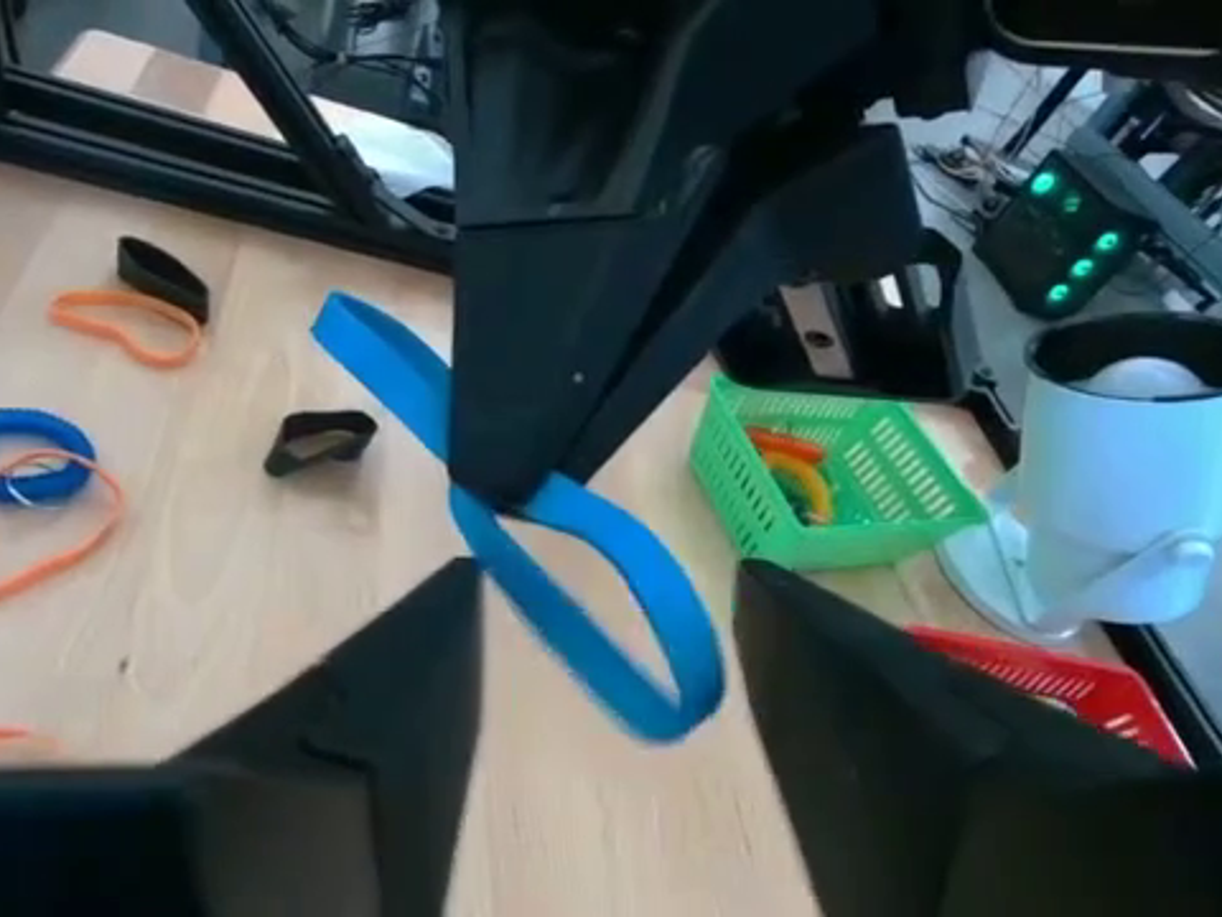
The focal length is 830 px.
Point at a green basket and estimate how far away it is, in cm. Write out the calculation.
Location: (889, 480)
Edge pixels: (694, 464), (984, 505)
Size in the image = √((984 − 694)² + (505 − 464)²) = 293 px
True size ≈ 17.1 cm
Depth = focal length × true size ÷ size in the image = 830 × 17.1 ÷ 293 = 48.4 cm
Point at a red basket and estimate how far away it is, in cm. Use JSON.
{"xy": [1098, 689], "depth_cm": 42.6}
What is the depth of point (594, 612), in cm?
39.9
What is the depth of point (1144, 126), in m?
3.320
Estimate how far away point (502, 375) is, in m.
0.104
